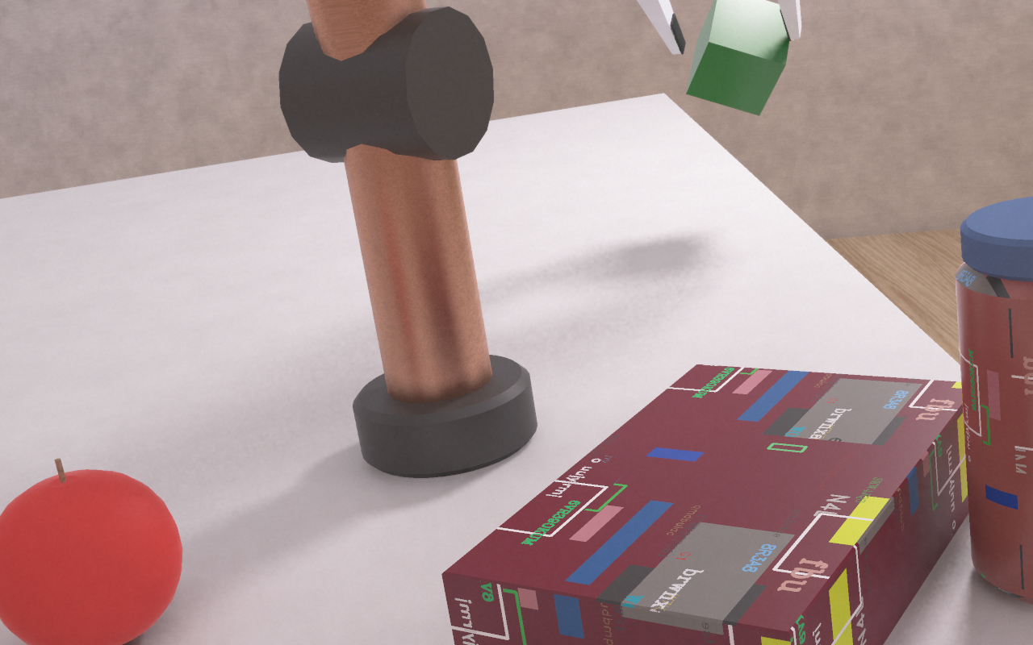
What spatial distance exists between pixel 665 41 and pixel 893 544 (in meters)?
0.604

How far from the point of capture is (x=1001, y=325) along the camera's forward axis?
497mm

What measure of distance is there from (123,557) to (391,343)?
0.662ft

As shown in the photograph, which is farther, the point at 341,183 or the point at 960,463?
the point at 341,183

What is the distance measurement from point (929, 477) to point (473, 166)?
0.984 meters

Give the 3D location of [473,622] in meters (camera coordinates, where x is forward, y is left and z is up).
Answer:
(0.518, 0.016, -0.110)

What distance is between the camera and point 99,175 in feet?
12.223

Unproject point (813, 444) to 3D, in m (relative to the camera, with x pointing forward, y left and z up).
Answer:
(0.575, -0.120, -0.049)

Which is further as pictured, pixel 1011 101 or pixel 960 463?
pixel 1011 101

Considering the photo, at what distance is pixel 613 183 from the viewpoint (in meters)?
1.315

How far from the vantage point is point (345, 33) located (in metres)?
0.674

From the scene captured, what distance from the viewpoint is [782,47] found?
40.31 inches

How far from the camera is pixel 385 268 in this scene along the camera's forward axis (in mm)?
714

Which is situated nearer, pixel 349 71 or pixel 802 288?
pixel 349 71

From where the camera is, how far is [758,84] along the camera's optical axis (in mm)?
1038

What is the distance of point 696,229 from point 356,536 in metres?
0.521

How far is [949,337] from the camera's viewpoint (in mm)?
2609

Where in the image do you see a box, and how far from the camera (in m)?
(732, 519), 0.523 m
